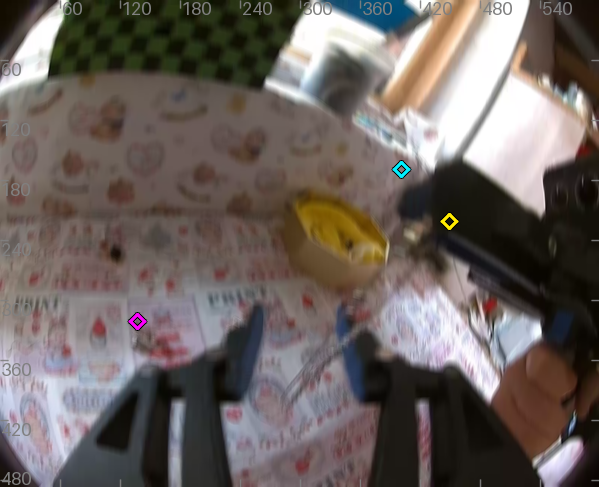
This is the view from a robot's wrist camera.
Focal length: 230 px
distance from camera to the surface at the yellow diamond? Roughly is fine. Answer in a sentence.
The estimated depth of the surface at the yellow diamond from the camera is 0.04 m.

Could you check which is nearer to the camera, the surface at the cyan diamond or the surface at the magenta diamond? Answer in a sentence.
Between the surface at the cyan diamond and the surface at the magenta diamond, the one closer to the camera is the surface at the magenta diamond.

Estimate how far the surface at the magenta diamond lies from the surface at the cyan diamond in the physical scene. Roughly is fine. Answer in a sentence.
Measured point to point, the surface at the cyan diamond and the surface at the magenta diamond are 0.37 m apart.

